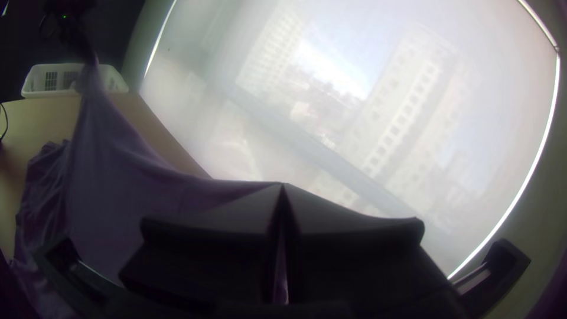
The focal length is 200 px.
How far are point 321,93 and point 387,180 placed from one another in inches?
14.02

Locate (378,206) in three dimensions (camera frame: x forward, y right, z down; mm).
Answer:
(593, 315, 236)

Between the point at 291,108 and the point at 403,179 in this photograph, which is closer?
the point at 403,179

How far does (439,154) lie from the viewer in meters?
0.489

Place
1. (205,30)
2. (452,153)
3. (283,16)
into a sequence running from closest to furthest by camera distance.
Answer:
1. (452,153)
2. (283,16)
3. (205,30)

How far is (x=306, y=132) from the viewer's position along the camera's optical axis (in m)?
0.689

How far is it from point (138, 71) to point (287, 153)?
1.212 m

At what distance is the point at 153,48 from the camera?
99.8cm

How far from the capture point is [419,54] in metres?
0.486

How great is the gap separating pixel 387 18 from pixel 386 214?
2.123ft

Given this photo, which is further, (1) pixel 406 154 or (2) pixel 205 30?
(2) pixel 205 30

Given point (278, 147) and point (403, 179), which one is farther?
point (278, 147)

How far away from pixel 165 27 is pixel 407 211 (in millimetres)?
1489

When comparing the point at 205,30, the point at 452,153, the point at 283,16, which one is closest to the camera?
the point at 452,153

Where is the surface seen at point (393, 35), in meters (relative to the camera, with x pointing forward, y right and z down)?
(0.514, 0.342, -0.313)

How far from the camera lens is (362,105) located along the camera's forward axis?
23.36 inches

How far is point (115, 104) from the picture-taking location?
1.829 ft

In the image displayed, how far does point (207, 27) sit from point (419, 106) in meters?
0.928

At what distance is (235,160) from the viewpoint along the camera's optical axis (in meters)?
0.819

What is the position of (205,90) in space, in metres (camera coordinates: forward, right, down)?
(0.851, -0.351, -0.201)

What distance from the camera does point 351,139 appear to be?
62.2 centimetres

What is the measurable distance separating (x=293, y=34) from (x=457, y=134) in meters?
0.645

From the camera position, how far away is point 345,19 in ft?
1.883
